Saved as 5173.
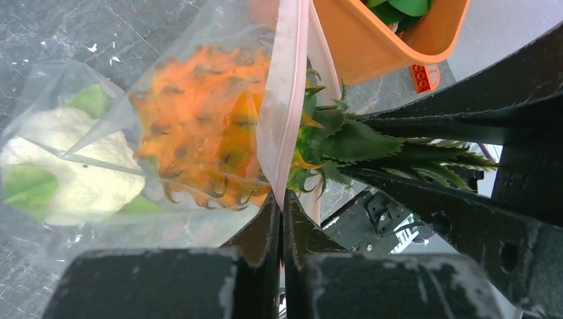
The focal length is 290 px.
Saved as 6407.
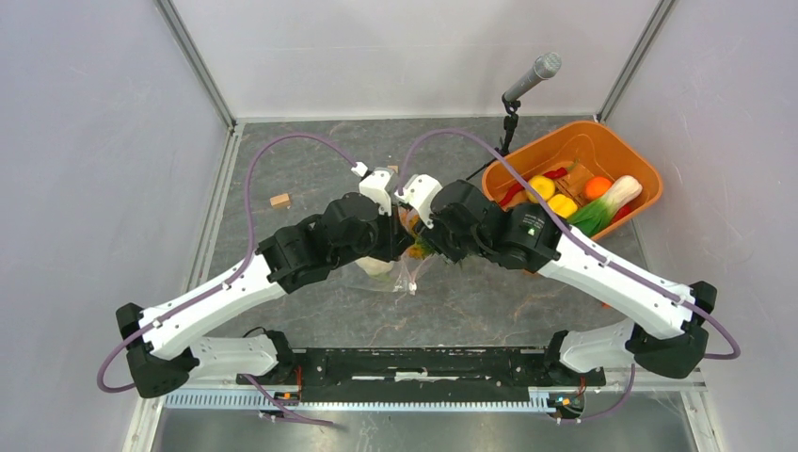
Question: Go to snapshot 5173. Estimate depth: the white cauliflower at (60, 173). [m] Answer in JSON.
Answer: {"answer_m": 0.302}

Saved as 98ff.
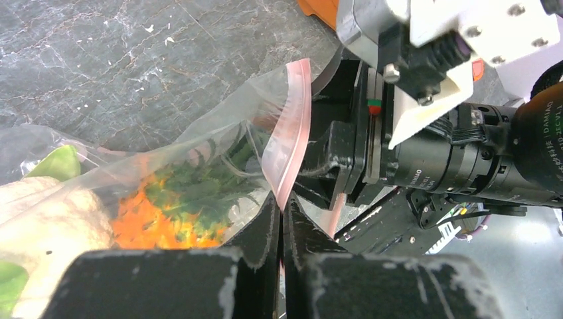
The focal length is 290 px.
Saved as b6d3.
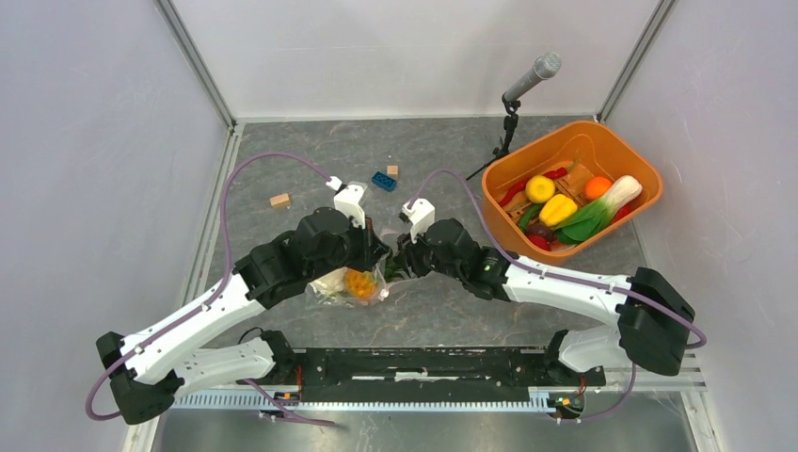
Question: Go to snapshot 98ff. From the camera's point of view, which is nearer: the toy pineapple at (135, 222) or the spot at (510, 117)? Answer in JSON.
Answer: {"answer": "spot at (510, 117)"}

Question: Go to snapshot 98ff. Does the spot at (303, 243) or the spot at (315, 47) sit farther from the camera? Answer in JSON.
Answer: {"answer": "spot at (315, 47)"}

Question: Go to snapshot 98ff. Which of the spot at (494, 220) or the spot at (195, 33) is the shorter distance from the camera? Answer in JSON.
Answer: {"answer": "spot at (195, 33)"}

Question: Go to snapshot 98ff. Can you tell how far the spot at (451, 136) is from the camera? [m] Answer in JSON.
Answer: {"answer_m": 0.148}

